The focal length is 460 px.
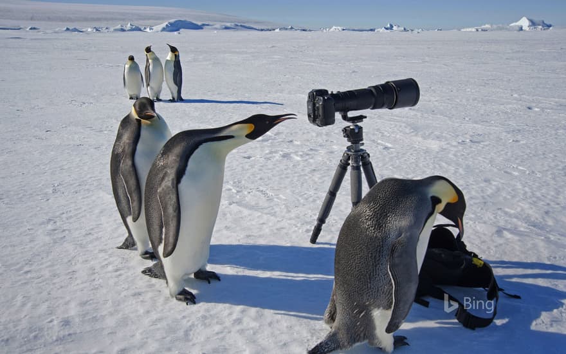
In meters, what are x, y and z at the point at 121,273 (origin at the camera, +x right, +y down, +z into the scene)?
(-0.78, 0.47, 2.20)

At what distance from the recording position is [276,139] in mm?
4992

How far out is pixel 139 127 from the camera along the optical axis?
2.29m

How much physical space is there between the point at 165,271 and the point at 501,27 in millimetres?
56452

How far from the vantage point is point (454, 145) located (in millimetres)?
4641

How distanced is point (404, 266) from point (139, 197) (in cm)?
136

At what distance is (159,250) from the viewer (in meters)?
2.02

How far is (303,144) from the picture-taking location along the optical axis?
189 inches

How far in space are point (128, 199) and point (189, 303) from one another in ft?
2.22

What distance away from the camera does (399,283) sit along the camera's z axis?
4.68 ft

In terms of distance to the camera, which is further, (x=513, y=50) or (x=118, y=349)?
(x=513, y=50)

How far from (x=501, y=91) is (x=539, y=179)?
4813mm

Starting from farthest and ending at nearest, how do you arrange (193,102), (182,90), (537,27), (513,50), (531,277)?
(537,27)
(513,50)
(182,90)
(193,102)
(531,277)

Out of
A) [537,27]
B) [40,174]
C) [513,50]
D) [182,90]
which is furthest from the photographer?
[537,27]

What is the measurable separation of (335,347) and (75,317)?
1043 millimetres

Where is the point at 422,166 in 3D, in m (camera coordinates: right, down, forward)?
(1.19, -0.09, 3.92)

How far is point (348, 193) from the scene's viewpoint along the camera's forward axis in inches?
133

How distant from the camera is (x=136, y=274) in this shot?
220cm

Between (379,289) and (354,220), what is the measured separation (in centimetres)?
25

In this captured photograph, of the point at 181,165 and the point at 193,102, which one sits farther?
the point at 193,102

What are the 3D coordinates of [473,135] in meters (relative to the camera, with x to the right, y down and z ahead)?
(2.11, -0.46, 5.07)

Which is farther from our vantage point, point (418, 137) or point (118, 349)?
point (418, 137)

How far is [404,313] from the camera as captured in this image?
1.46 metres
